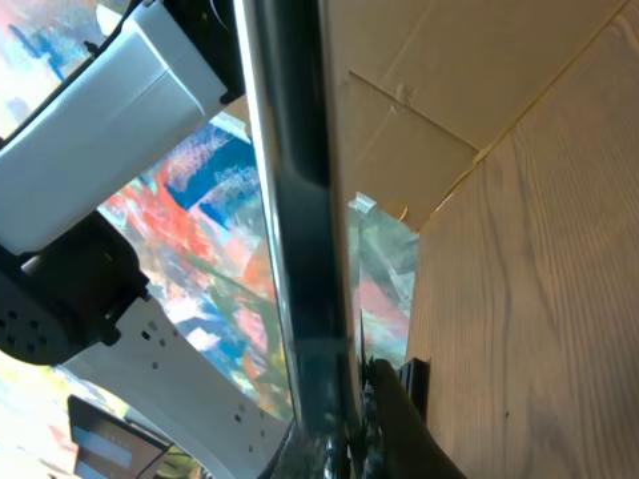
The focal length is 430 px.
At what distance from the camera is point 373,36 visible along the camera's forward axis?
2.178 ft

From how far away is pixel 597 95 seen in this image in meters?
0.498

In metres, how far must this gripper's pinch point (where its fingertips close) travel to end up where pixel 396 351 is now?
1.089

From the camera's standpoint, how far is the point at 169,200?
3.351ft

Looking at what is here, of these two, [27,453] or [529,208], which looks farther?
[27,453]

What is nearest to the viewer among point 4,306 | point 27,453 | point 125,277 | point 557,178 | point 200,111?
point 200,111

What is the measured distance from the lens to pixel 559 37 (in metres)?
0.594

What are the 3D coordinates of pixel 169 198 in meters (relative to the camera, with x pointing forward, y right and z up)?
(1.021, -0.346, 0.095)

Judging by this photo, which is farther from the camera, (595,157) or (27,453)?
(27,453)

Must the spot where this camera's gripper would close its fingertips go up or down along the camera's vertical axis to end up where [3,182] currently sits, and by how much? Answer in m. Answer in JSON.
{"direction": "up", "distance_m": 0.066}

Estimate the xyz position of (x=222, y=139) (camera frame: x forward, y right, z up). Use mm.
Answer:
(878, -192, 202)

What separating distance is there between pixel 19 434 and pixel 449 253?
8.843ft

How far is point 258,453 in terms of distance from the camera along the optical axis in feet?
1.231

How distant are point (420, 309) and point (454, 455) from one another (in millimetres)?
271

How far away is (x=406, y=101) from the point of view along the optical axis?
28.11 inches

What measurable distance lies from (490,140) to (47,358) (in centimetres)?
67.8

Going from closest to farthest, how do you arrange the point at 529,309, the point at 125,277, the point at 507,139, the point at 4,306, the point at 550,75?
1. the point at 4,306
2. the point at 125,277
3. the point at 529,309
4. the point at 550,75
5. the point at 507,139

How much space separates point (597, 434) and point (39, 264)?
15.48 inches

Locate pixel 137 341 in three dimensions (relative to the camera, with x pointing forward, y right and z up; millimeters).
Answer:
(329, -135, -76)

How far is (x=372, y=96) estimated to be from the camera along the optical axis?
2.367ft

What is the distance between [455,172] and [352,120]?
0.208 m

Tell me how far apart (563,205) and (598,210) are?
0.056 m

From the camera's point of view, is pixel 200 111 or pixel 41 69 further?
pixel 41 69

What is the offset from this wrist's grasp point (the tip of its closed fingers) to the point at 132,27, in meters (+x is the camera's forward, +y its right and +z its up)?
(0.095, -0.085, 0.127)

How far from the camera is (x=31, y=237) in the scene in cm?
26.5

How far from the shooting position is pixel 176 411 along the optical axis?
33.9cm

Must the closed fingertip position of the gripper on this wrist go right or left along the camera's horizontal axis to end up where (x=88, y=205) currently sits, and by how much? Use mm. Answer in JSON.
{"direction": "left", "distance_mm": 136}
